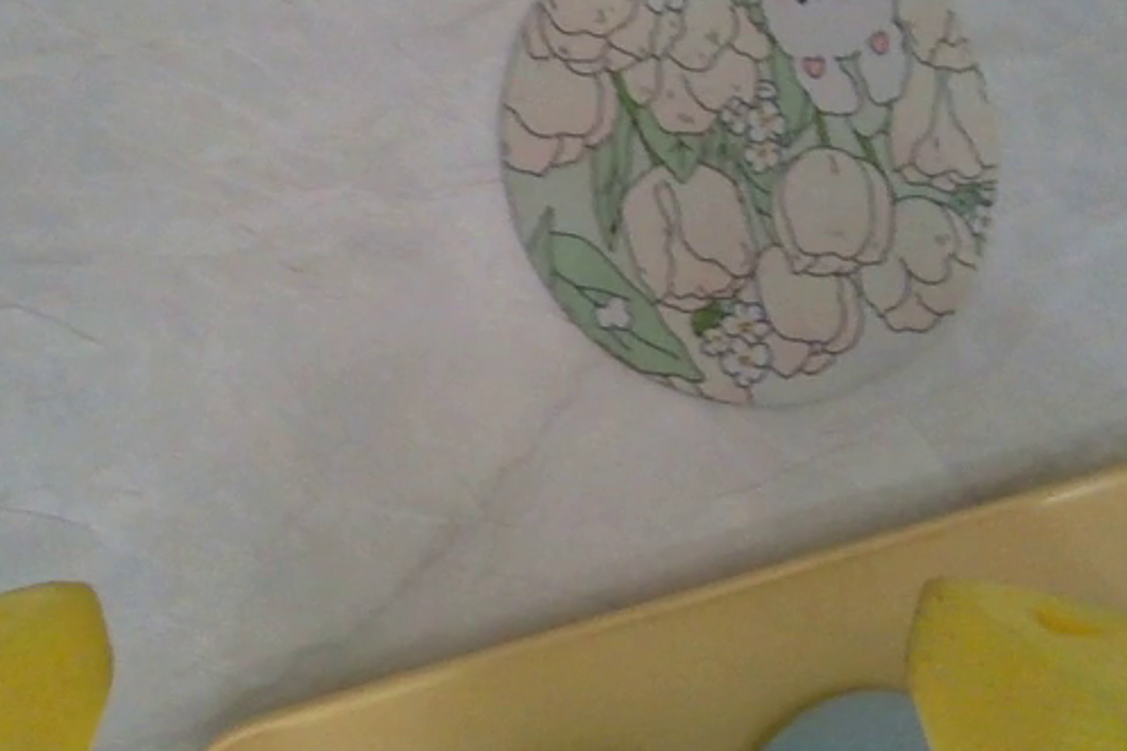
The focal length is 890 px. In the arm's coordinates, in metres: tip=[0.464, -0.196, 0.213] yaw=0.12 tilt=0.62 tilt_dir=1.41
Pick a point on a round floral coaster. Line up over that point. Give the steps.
Round floral coaster: pixel (751, 150)
Where the gripper would land: (384, 489)
Error right in the image ≈ 0.123 m
Error up in the image ≈ 0.112 m
Image right, in the arm's axes = (cos(yaw), sin(yaw)) = (cos(0.12), sin(0.12)) = (0.993, 0.120)
Image up, in the arm's axes = (-sin(yaw), cos(yaw)) = (-0.120, 0.993)
Move = error right × image right + error up × image up = 0.123 × (0.993, 0.120) + 0.112 × (-0.120, 0.993) = (0.109, 0.126) m
Goal = tip + move = (0.464, -0.196) + (0.109, 0.126) = (0.573, -0.070) m
Distance to move = √(0.109² + 0.126²) = 0.167 m
Lined up already (within 0.02 m)? 0.167 ≥ 0.02, so no
